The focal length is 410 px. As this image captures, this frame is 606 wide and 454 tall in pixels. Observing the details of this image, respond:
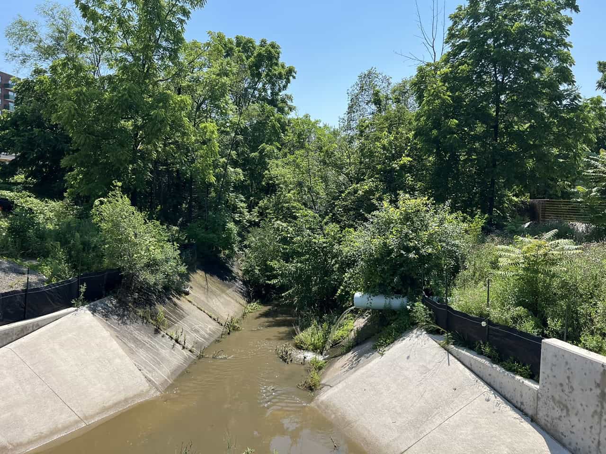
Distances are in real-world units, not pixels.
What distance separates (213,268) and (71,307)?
34.1 feet

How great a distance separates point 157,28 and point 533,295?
1685 centimetres

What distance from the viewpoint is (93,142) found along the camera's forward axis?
16141 mm

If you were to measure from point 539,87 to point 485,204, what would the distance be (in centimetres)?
580

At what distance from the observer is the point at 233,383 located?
426 inches

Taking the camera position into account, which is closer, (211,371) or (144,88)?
(211,371)

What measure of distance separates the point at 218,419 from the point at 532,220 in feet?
78.2

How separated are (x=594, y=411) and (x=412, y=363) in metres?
3.68

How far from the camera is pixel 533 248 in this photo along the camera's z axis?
26.8 ft

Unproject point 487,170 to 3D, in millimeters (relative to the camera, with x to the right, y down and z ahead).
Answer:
(8726, -2655, 19188)

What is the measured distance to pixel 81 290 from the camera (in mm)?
10891

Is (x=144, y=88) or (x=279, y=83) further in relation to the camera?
(x=279, y=83)

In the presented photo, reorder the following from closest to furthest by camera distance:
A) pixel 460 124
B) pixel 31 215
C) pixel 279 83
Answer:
pixel 31 215 → pixel 460 124 → pixel 279 83

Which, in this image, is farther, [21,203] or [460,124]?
[460,124]

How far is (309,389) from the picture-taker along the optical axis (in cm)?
1031

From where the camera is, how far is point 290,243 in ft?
59.3

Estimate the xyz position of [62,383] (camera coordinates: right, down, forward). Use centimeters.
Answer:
(-503, 327, 847)

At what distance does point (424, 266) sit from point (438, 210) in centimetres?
236

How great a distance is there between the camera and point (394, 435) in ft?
24.8

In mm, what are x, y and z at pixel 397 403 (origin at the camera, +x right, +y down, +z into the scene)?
(1922, 3588, 8250)

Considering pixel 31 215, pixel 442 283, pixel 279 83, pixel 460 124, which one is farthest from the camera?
pixel 279 83

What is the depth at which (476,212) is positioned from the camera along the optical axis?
18.1 m

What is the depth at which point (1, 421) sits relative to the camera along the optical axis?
7.19 meters
